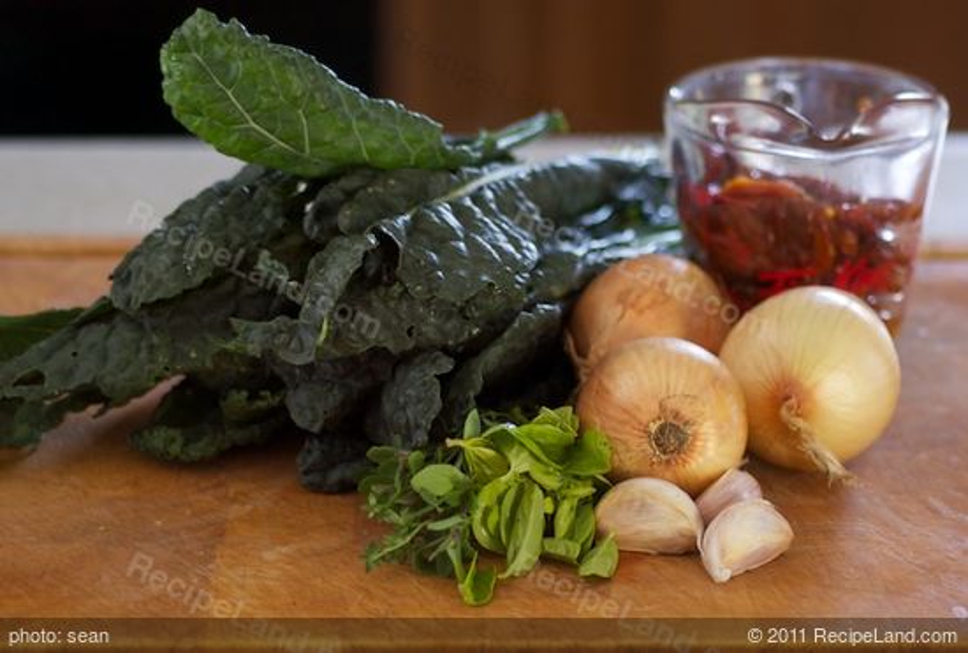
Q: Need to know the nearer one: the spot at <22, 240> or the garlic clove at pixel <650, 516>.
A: That's the garlic clove at pixel <650, 516>.
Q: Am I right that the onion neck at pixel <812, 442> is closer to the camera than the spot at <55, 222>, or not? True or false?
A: True
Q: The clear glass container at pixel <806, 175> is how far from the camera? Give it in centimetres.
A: The depth is 85 centimetres.
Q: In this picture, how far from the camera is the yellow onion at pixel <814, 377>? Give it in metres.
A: The yellow onion at pixel <814, 377> sits about 0.78 metres away.
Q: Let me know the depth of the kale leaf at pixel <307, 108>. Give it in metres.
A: Estimated at 0.79 metres.
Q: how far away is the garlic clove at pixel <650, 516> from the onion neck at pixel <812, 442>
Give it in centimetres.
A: Close to 7 centimetres.
